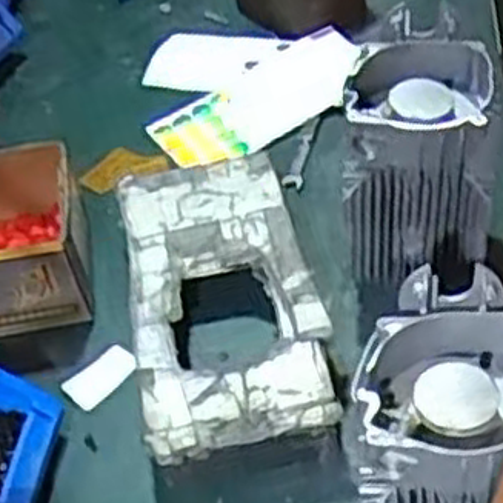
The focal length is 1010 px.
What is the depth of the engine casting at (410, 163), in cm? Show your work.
Edges: (404, 5), (395, 284)
Actual size ≈ 23.7 cm
Apparent size = √((404 − 395)² + (284 − 5)²) = 279 px
Distance = focal length × actual size / apparent size = 1010 × 23.7 / 279 = 85.8 cm
